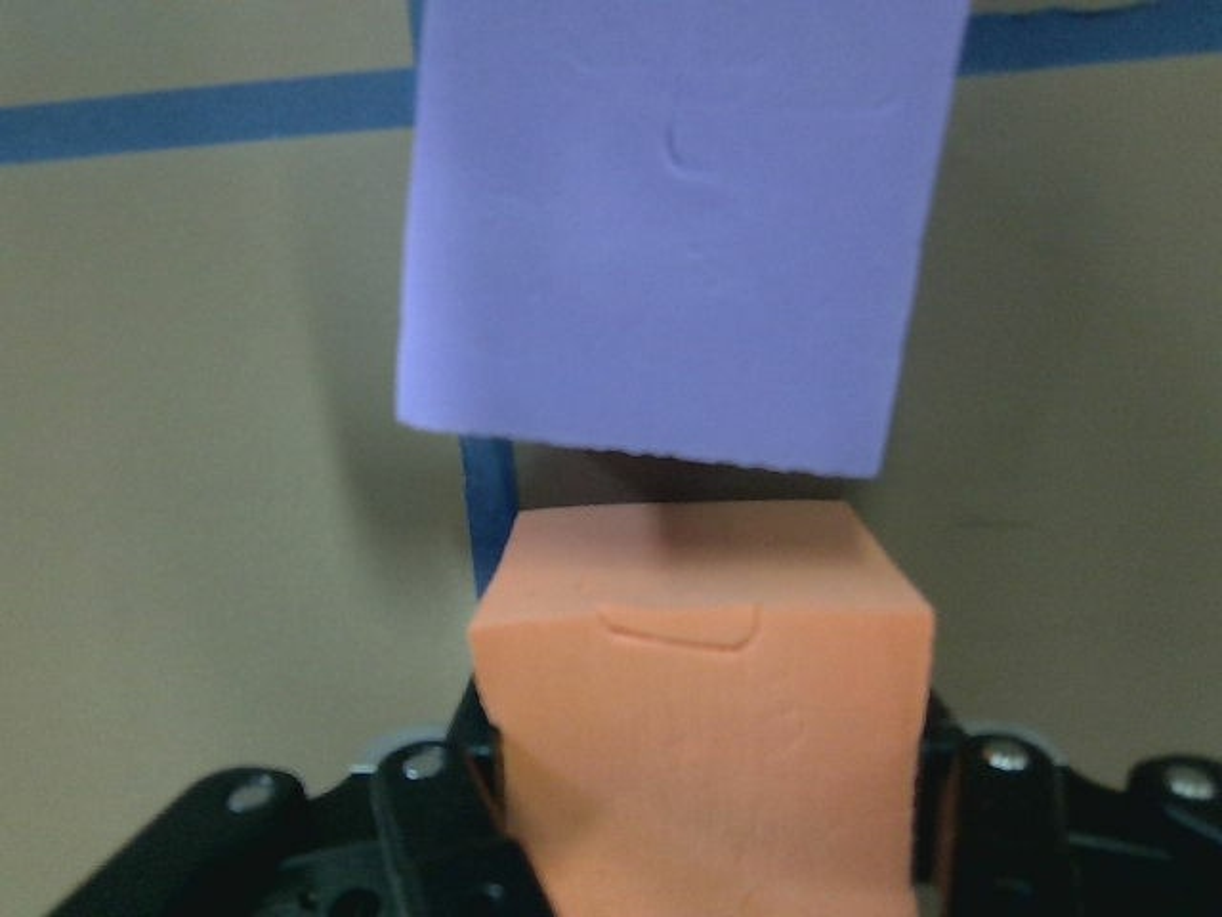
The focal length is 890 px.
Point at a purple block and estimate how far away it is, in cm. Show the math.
Position in the image: (669, 211)
Endpoints: (412, 189), (921, 240)
Span in pixels = √((921 − 412)² + (240 − 189)²) = 512 px
True span ≈ 5.7 cm
Depth = focal length × true span / span in pixels = 890 × 5.7 / 512 = 9.9 cm
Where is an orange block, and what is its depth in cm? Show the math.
Position in the image: (701, 673)
Endpoints: (485, 708), (923, 708)
Span in pixels = 923 − 485 = 438 px
True span ≈ 5.3 cm
Depth = focal length × true span / span in pixels = 890 × 5.3 / 438 = 10.8 cm
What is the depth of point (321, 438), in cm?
17.1
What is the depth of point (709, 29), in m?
0.096
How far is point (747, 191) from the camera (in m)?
0.099
